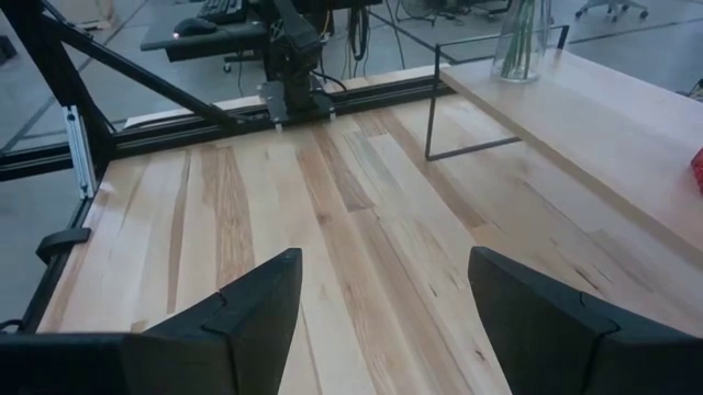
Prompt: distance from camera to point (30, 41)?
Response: Approx. 49.8 cm.

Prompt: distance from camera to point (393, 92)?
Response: Approx. 75.5 cm.

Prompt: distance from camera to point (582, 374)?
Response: Approx. 6.2 cm.

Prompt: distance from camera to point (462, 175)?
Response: Approx. 54.1 cm.

